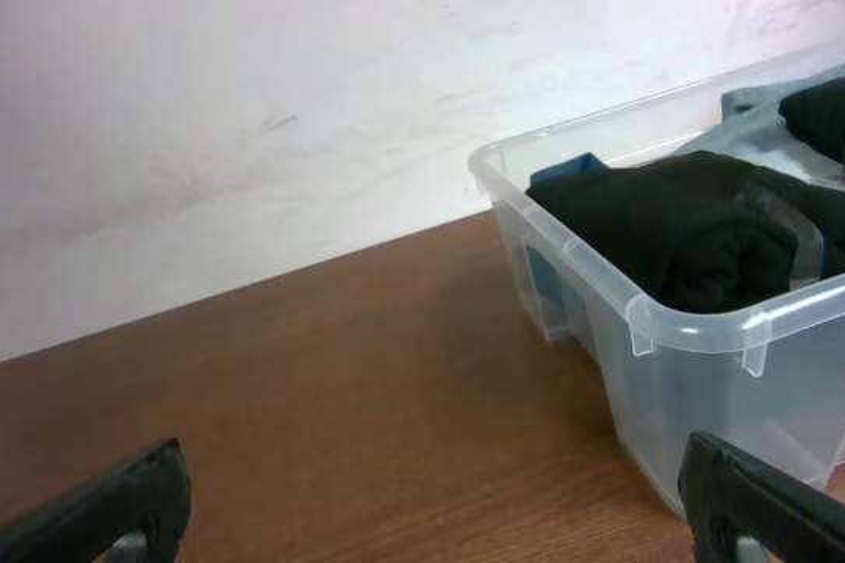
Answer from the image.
From the end effector fingertips to the container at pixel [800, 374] it is 17.5 cm.
